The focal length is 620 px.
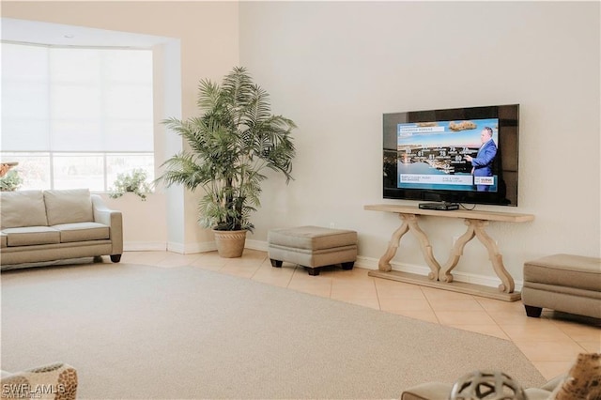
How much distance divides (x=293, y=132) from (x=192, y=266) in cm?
202

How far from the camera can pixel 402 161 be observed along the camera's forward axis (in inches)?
244

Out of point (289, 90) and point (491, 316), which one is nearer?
point (491, 316)

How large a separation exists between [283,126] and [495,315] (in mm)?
3830

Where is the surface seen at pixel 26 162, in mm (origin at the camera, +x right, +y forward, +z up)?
(-3596, 8195, 487)

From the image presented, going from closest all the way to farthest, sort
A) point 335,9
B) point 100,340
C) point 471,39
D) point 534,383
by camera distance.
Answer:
point 534,383
point 100,340
point 471,39
point 335,9

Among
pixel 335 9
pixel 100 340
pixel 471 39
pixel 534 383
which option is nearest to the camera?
pixel 534 383

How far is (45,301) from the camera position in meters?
5.23

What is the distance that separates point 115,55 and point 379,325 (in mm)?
5705

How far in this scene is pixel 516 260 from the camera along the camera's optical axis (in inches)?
216

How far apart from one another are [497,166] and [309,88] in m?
2.74

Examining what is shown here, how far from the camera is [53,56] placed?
8.19m

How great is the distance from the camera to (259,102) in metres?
7.62

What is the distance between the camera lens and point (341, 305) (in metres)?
5.11

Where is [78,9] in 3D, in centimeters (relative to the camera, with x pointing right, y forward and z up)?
(-256, 720, 219)

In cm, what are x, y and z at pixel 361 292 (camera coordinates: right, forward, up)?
(55, 564, -84)

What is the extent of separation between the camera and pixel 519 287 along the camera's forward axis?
546 centimetres

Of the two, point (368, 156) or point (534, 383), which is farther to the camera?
point (368, 156)

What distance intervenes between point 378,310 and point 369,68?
285 cm

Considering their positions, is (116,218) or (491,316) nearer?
(491,316)

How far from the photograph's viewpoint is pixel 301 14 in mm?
7430

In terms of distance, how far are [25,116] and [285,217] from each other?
3.63 metres

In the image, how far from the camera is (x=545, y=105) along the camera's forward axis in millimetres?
5219
